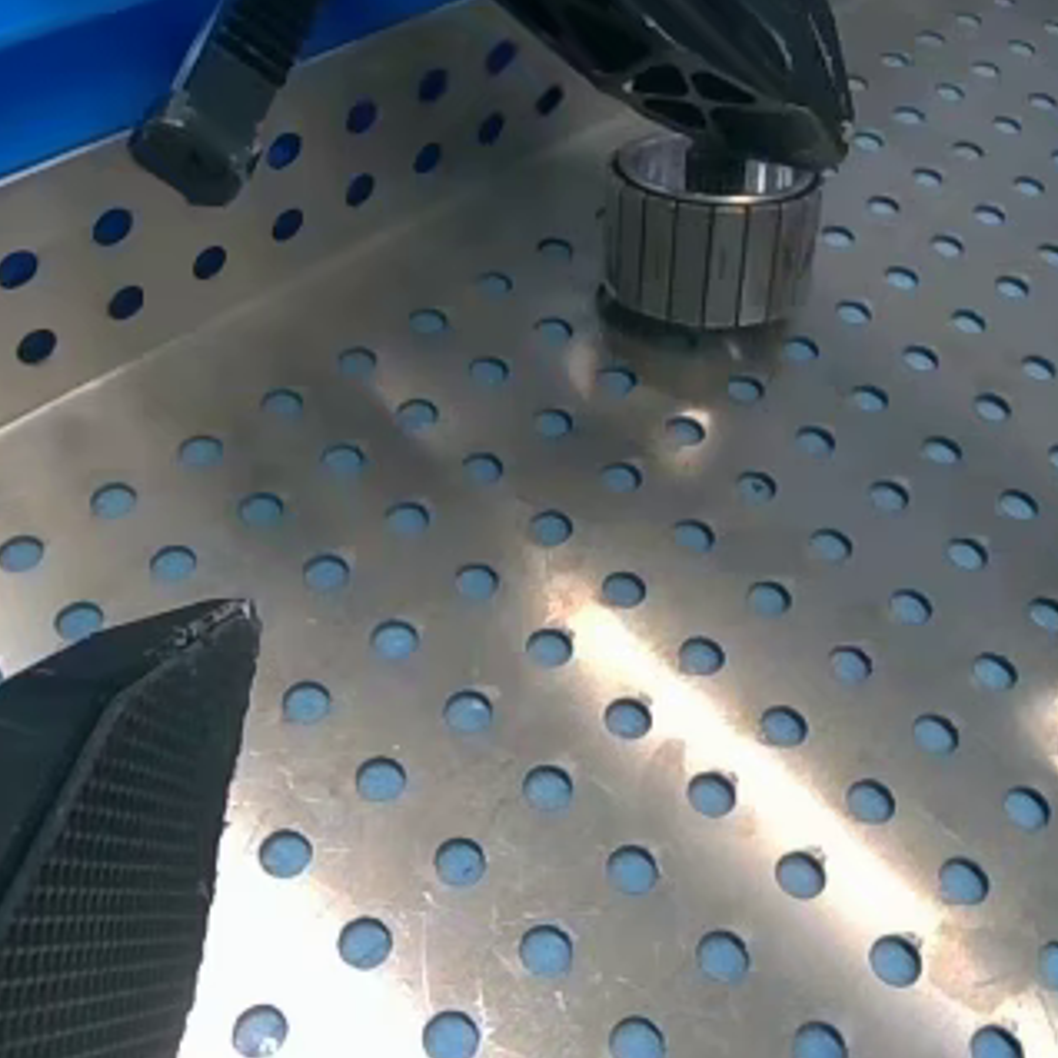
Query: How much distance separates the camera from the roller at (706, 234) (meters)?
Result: 0.223 meters
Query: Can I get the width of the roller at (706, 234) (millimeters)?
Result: 38 millimeters
